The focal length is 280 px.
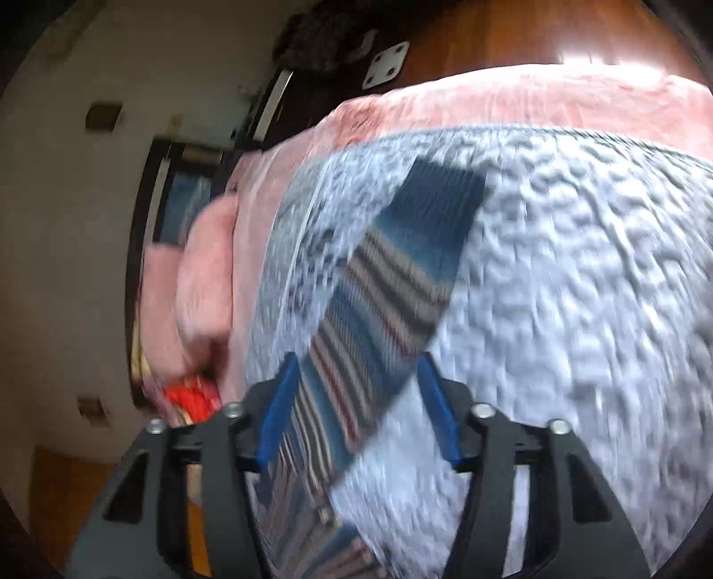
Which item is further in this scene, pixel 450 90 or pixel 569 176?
pixel 450 90

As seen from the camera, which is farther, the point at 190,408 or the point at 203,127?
the point at 203,127

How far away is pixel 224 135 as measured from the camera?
4.392ft

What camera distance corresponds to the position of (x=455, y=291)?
0.213 metres

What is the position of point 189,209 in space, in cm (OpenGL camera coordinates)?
(-93.7, 45.4, -125.9)

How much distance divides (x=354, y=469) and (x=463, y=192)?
0.324 m

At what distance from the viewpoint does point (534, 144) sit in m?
0.163

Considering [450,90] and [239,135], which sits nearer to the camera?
[450,90]

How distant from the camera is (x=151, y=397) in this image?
2.908ft

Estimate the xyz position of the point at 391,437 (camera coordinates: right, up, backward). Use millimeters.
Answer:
(33, -146, -244)

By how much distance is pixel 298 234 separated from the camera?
1.585ft

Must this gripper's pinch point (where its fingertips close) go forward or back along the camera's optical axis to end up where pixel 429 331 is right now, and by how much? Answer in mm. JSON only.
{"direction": "forward", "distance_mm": 99}

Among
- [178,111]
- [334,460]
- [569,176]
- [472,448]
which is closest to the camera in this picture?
[472,448]

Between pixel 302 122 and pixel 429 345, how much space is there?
1465 mm

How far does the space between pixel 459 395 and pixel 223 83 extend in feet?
6.416

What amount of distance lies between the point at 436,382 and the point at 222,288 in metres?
0.821

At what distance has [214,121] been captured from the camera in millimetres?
1267

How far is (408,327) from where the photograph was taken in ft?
0.808

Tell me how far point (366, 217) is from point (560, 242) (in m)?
0.228

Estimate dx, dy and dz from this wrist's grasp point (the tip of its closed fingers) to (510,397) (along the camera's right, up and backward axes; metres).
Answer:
(0.106, -0.038, -0.031)

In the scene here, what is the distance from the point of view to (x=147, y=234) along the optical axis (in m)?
1.274

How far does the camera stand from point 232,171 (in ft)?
3.769

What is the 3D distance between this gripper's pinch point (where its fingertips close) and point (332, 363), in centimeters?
21.8

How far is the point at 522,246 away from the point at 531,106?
14.0cm

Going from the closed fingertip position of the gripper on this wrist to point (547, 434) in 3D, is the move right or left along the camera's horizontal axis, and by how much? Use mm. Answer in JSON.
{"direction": "right", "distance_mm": 58}

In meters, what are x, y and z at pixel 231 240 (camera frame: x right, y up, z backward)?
(-0.438, 0.179, -0.865)

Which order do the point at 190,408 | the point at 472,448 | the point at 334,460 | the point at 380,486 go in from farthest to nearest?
the point at 190,408 > the point at 334,460 > the point at 380,486 > the point at 472,448
